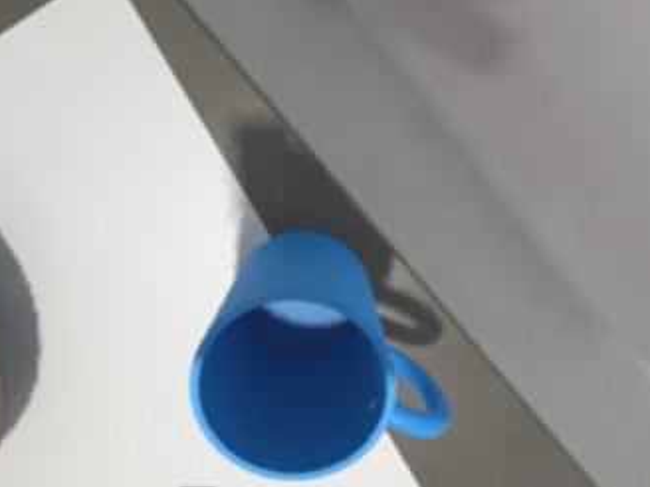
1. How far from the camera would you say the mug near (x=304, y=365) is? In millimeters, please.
about 309 mm
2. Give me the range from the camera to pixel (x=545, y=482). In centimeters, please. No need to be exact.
about 33 cm
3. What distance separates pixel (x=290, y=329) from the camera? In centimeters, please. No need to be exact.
about 31 cm
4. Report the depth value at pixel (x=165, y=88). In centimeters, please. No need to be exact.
about 29 cm
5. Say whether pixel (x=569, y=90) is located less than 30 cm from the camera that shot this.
no
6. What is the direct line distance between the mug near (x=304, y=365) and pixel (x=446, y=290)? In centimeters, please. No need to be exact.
about 92 cm
